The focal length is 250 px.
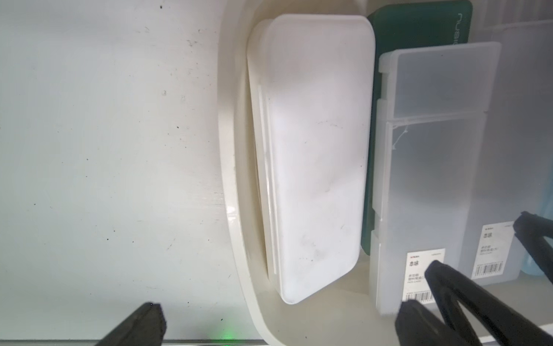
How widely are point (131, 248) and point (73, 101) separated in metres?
0.132

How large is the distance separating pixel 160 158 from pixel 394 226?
20.4 centimetres

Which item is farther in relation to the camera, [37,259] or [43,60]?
[37,259]

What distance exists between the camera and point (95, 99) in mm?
199

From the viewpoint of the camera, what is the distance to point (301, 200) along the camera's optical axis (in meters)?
0.183

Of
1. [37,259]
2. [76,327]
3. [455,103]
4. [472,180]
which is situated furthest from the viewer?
[76,327]

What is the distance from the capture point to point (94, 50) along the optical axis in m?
0.188

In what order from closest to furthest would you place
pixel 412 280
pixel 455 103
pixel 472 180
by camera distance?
pixel 455 103, pixel 472 180, pixel 412 280

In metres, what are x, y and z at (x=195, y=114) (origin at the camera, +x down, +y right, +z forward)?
(-0.045, -0.066, 0.208)

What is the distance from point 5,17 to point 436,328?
0.298m

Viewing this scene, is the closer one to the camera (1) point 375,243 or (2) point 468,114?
(2) point 468,114

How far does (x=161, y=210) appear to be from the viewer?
0.774ft

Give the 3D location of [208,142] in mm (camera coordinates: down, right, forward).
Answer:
(-25, -58, 217)

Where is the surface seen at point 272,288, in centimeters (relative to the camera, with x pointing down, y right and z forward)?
(9.1, -0.3, 21.1)

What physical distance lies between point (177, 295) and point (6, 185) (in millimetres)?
175

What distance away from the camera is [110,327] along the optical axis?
0.281m

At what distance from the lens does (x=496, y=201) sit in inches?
8.05

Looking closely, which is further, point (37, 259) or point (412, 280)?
point (37, 259)

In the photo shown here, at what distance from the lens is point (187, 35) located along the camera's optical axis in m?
0.188

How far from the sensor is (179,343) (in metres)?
0.297

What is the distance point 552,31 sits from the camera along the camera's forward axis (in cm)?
16.2

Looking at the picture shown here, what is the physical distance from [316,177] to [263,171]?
0.127 feet

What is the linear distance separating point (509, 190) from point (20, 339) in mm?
502
